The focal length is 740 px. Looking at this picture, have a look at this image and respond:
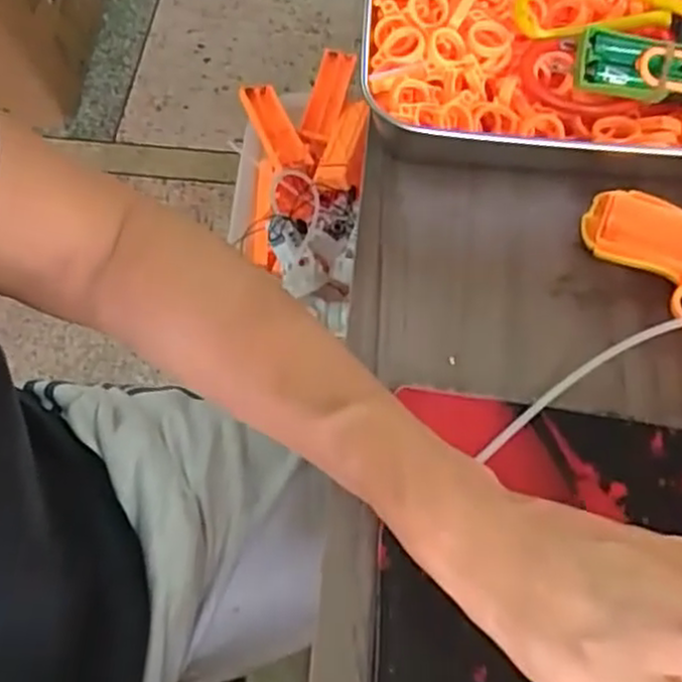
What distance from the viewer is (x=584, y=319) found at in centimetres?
39.7

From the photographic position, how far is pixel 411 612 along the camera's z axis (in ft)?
1.146

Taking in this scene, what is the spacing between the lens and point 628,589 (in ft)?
0.821

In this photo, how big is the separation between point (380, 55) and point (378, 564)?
26.0 cm

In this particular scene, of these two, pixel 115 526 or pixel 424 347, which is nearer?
pixel 424 347

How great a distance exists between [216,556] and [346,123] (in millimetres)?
382

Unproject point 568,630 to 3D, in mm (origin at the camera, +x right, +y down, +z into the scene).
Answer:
(67, 84, 249)

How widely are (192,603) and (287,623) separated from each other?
0.069 metres

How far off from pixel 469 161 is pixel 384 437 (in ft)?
0.699

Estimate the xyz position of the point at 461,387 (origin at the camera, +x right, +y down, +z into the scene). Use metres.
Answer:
(0.058, 0.019, 0.384)

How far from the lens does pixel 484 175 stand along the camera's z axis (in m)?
0.429

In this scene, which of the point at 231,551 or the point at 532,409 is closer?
the point at 532,409

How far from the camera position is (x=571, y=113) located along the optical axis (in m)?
0.400

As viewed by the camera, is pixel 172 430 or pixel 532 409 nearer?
pixel 532 409

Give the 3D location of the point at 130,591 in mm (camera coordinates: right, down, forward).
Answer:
(-121, 136, 442)

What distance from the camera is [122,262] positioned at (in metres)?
0.323

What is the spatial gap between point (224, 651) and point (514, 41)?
1.339 feet

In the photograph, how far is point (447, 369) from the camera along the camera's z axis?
0.387 m

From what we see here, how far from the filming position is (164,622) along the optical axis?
1.452 ft

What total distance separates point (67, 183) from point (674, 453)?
301 mm

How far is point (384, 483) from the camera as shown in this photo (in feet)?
0.892
